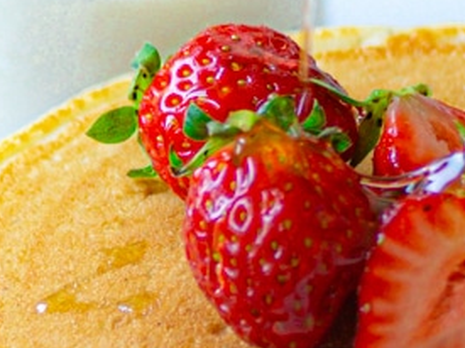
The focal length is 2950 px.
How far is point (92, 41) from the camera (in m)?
0.495
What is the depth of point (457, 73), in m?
0.455
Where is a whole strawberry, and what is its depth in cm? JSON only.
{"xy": [222, 92], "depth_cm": 40.1}
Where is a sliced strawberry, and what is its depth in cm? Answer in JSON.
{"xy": [454, 296], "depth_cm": 38.3}
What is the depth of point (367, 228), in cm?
38.7
